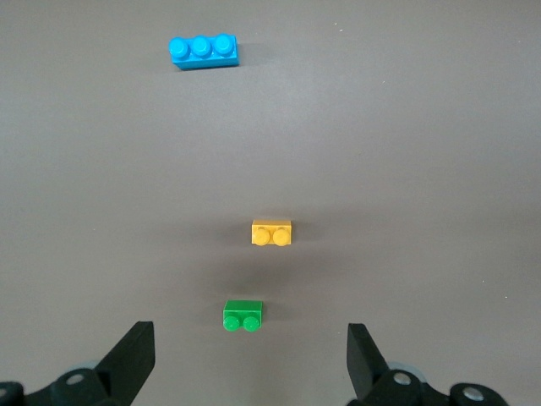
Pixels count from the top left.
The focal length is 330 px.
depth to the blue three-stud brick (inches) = 17.9
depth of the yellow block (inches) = 20.0
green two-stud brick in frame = yes
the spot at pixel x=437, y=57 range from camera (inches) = 19.7
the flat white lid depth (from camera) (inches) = no flat white lid visible
